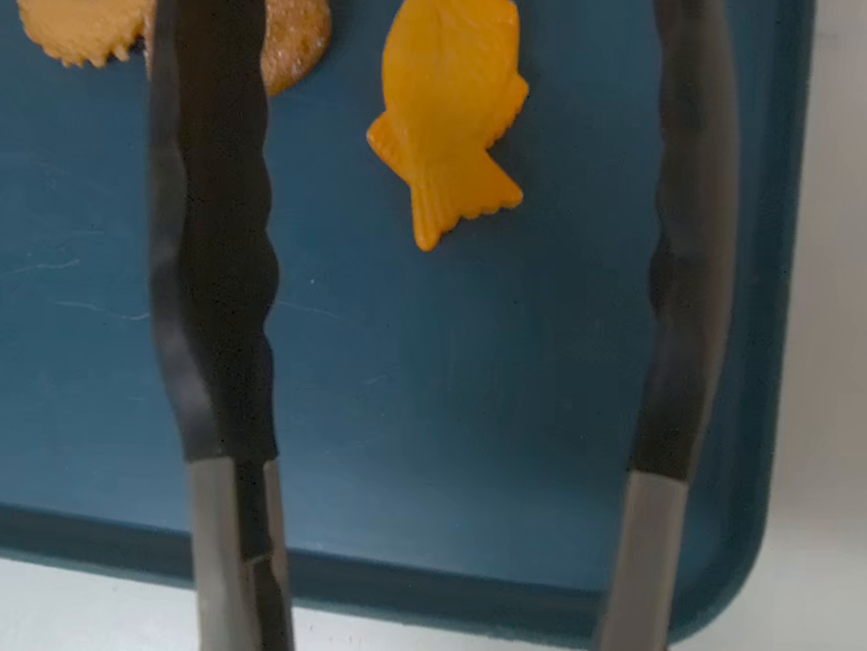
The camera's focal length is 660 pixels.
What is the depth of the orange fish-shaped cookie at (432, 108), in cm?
17.1
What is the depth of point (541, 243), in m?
0.173
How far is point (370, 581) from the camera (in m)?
0.173
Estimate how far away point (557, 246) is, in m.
0.173
